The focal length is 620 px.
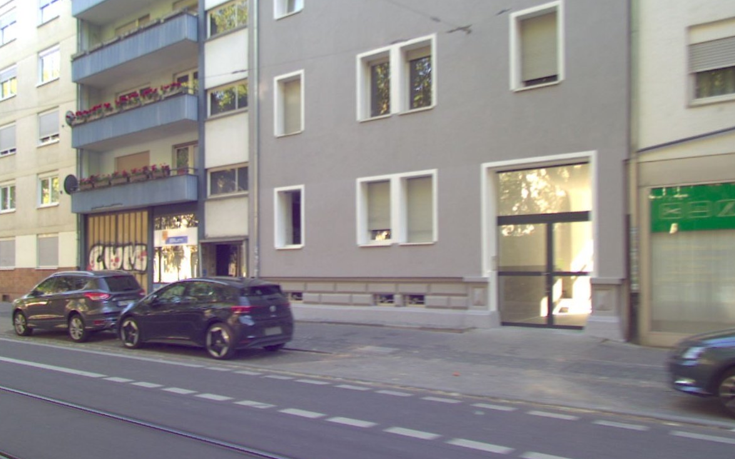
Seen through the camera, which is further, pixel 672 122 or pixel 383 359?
pixel 672 122

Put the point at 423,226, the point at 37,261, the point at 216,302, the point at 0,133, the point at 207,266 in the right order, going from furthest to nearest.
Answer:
1. the point at 0,133
2. the point at 37,261
3. the point at 207,266
4. the point at 423,226
5. the point at 216,302

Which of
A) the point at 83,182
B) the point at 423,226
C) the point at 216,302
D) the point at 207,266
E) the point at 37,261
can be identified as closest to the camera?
the point at 216,302

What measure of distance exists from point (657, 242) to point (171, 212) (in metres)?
15.2

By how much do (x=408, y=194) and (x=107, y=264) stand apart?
1374 cm

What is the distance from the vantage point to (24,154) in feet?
91.0

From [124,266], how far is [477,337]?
49.1 feet

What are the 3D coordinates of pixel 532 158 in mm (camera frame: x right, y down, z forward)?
(3587, -1517, 14772)

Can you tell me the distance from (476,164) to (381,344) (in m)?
4.82

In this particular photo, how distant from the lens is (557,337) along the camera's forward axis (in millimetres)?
14131

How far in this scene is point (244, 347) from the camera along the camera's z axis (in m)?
11.4

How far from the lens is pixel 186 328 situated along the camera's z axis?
11916 mm

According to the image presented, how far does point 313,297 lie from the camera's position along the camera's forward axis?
709 inches

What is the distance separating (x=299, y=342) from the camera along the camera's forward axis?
45.9 ft

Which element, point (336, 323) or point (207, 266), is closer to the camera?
point (336, 323)

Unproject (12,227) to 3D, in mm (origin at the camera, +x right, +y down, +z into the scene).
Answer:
(-17114, -143, 28073)

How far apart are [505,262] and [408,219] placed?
2.63 m

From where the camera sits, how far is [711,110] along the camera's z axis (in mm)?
13185

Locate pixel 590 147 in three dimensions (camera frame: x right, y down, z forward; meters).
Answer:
(4.61, -1.67, 14.18)

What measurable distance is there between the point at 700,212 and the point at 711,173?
2.42 feet

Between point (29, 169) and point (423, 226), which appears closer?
point (423, 226)

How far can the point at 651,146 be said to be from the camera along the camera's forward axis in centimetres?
1370

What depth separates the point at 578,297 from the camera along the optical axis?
70.0 feet
